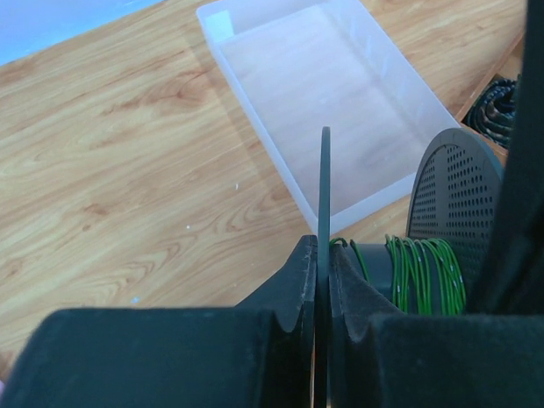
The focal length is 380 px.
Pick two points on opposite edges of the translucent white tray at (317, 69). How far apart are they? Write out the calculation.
Physical size ≈ 17.7 cm
Edges: (254, 128), (397, 48)
Apparent size = sqrt((397 - 254)^2 + (128 - 48)^2) = 164 px
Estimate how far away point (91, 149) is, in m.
0.414
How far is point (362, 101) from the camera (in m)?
0.446
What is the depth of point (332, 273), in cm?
10.7
